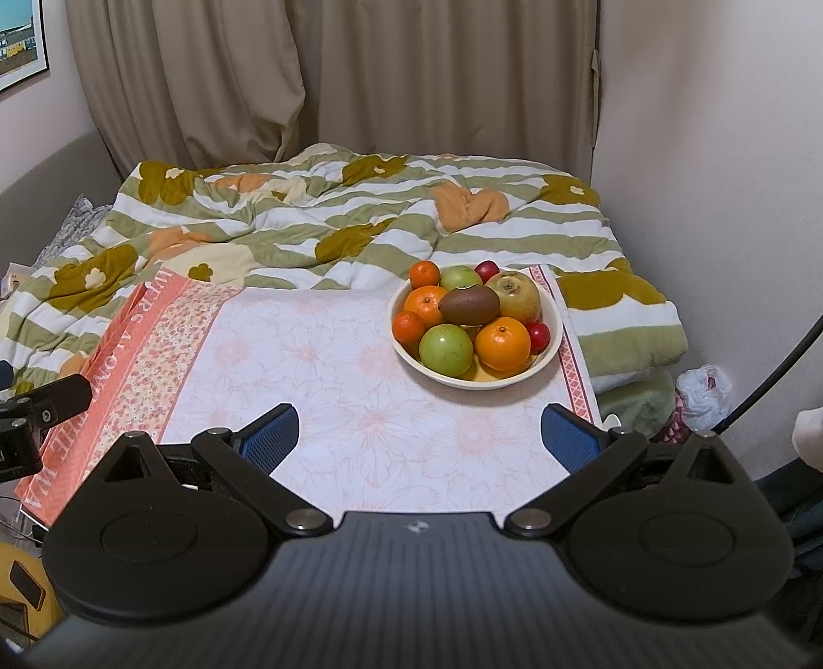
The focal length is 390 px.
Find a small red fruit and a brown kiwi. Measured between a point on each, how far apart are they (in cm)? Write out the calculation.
Small red fruit: pixel (538, 331), depth ≈ 40.6 cm
Brown kiwi: pixel (472, 305), depth ≈ 38.4 cm
Offset in the image plane ≈ 8.2 cm
Depth offset = 40.6 - 38.4 = 2.2 cm
Distance = sqrt(offset in the image plane^2 + depth offset^2) = sqrt(8.2^2 + 2.2^2) = 8.5 cm
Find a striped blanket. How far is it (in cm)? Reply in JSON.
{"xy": [327, 219], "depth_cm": 103.5}
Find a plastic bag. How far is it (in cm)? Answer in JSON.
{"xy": [704, 389], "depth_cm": 65.3}
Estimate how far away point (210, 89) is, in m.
1.126
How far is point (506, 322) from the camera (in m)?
0.390
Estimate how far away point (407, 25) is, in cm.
109.6
